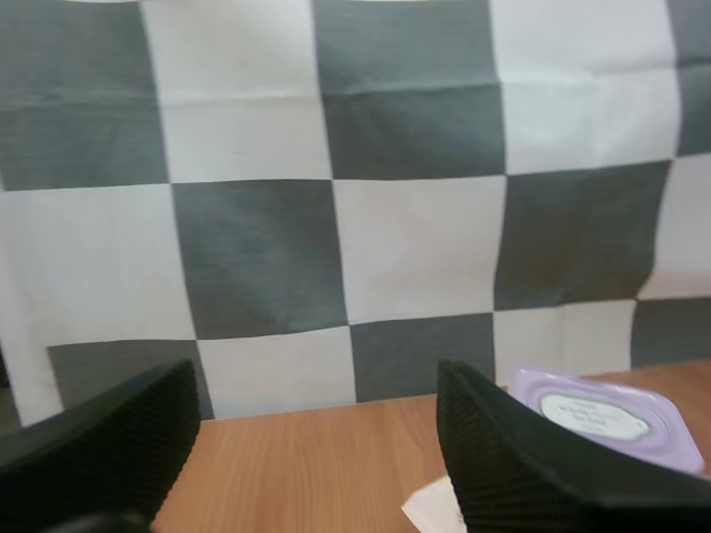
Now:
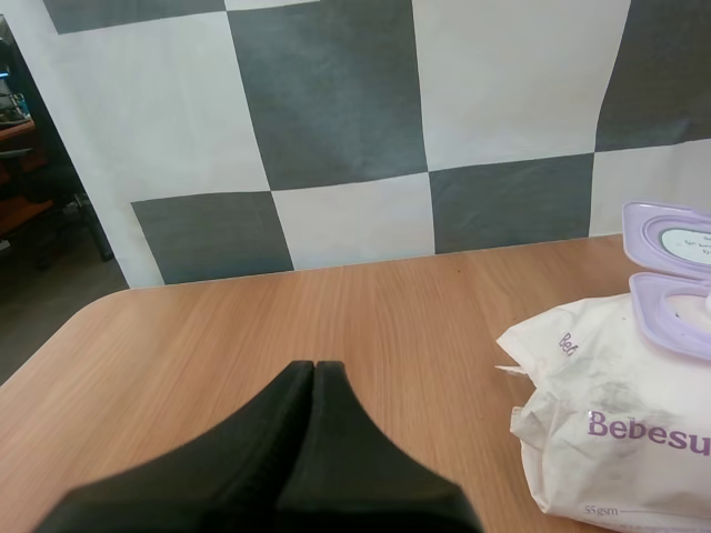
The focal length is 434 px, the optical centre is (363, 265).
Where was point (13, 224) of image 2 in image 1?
out of view
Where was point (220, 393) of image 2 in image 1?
out of view
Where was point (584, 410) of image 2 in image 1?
out of view
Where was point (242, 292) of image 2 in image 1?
hidden
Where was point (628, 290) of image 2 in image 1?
hidden
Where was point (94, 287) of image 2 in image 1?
out of view
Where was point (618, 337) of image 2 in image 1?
hidden
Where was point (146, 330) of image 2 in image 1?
out of view
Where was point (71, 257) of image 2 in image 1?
out of view
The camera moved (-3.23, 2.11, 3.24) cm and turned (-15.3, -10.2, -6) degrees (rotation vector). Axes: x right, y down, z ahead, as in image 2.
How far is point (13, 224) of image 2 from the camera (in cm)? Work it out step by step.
In image 1: out of view, so can't triangulate
Depth ≈ 238.5 cm
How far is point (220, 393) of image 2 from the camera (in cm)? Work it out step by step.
In image 1: out of view, so can't triangulate
Depth ≈ 32.5 cm
